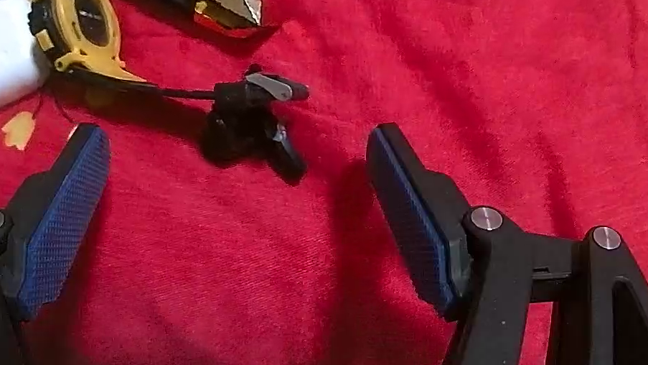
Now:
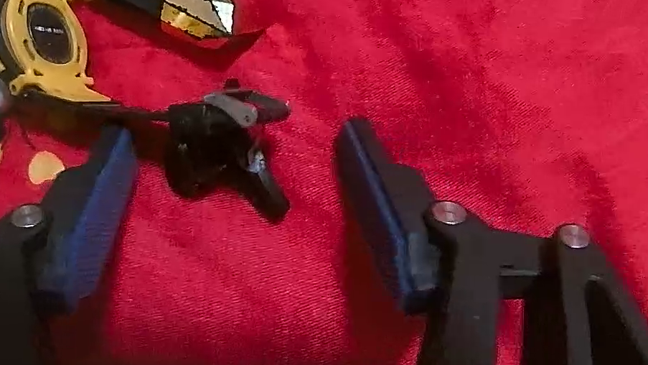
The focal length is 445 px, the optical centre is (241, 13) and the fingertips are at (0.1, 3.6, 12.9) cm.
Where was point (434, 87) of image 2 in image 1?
[425, 74]
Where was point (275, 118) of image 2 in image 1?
[299, 95]
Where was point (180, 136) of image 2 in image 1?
[218, 112]
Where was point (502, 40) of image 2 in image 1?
[479, 42]
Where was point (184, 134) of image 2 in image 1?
[222, 110]
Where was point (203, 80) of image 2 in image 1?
[230, 65]
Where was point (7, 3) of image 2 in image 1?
out of view
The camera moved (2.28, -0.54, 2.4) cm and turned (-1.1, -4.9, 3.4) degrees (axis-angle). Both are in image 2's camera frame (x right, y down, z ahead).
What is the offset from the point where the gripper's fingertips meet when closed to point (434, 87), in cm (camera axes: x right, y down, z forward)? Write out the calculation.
Match in image 1: (425, 74)
Lens distortion: noticeable, but triangulation still works here
Corrected for the turn = (425, 74) rotated by (1.1, 4.9, -3.4) degrees = (474, 55)
Disparity in x = 474 − 434 = 40 px
Pixels from centre = 474 − 241 = 233 px
Depth = (focal length × move right − pixels from centre × move ahead) / disparity = (445 × 2.28 − 233 × 2.4) / 40 = (1014.6 − 559.2) / 40 = 455.4 / 40 = 11.4 cm
Right of the camera ≈ 5.3 cm
Down from the camera ≈ 2.0 cm
Offset = (right, down, depth) − fingertips = (5.3, 2.0, 11.4) − (0.1, 3.6, 12.9) = (5.2, -1.6, -1.5) cm
Between the fingers? no
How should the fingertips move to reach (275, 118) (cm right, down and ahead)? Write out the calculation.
Match in image 1: (299, 95)
Lens distortion: small
Corrected for the turn = (299, 95) rotated by (1.1, 4.9, -3.4) degrees = (343, 83)
Disparity in x = 343 − 275 = 68 px
Pixels from centre = 343 − 241 = 102 px
Depth = (focal length × move right − pixels from centre × move ahead) / disparity = (445 × 2.28 − 102 × 2.4) / 68 = (1014.6 − 244.8) / 68 = 769.8 / 68 = 11.3 cm
Right of the camera = (x − centre x) × depth / focal length = (275 − 241) × 11.3 / 445 = 0.9 cm
Down from the camera = (y − centre y) × depth / focal length = (118 − 13) × 11.3 / 445 = 2.7 cm
Offset = (right, down, depth) − fingertips = (0.9, 2.7, 11.3) − (0.1, 3.6, 12.9) = (0.8, -0.9, -1.6) cm
Between the fingers? maybe
